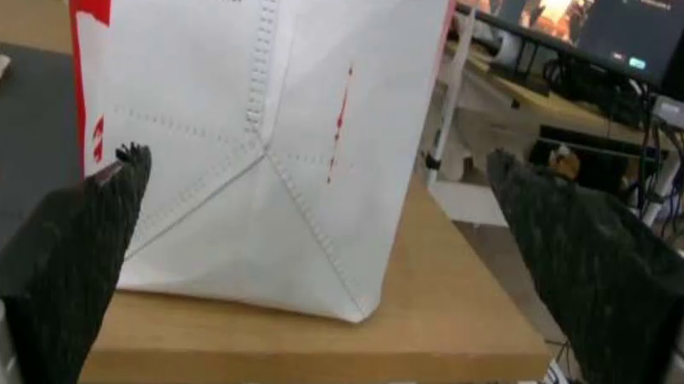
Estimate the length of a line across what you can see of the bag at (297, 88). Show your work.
True span ≈ 21.9 cm
Edge pixels: (79, 88), (431, 88)
Span in the image = 431 - 79 = 352 px
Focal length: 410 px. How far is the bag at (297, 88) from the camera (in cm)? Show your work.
Depth = focal length · true span / span in the image = 410 · 21.9 / 352 = 25.5 cm
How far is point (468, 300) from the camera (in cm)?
35.4
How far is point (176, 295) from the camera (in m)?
0.291
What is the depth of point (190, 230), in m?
0.264
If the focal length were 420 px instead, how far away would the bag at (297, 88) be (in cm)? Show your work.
Depth = focal length · true span / span in the image = 420 · 21.9 / 352 = 26.1 cm
